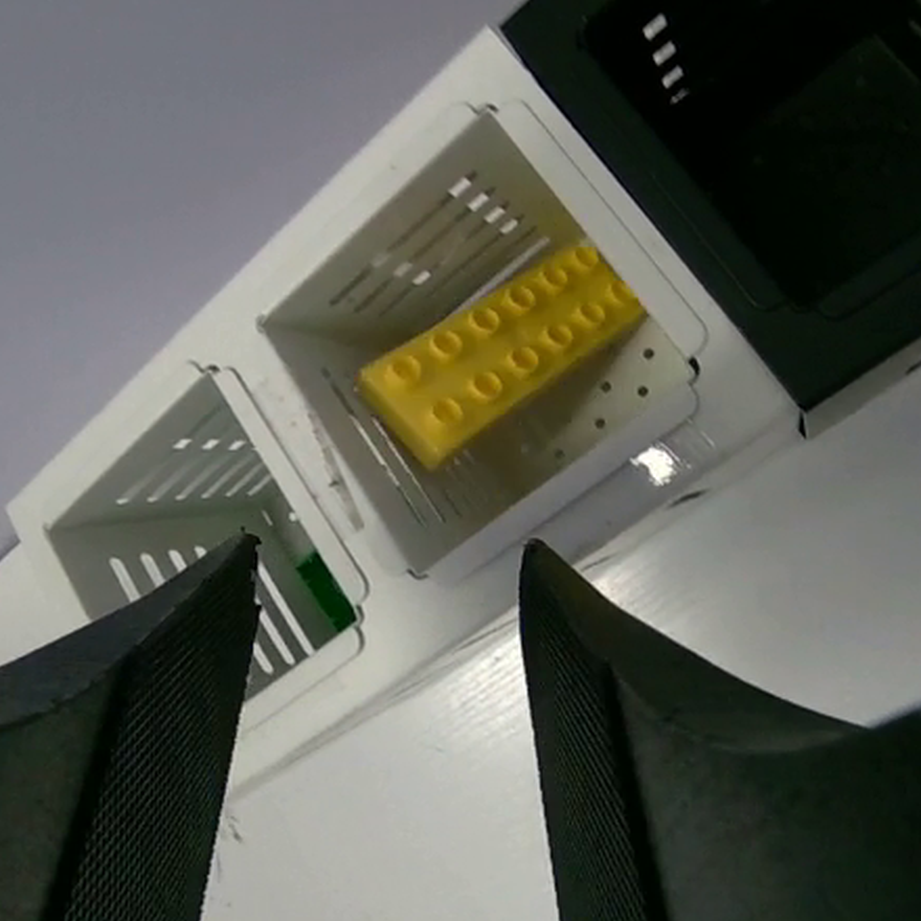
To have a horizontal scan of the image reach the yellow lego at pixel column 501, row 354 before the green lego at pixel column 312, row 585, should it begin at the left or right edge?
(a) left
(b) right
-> (b)
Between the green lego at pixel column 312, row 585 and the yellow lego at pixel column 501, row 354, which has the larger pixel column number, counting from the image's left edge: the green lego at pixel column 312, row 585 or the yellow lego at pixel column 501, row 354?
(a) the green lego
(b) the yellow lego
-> (b)
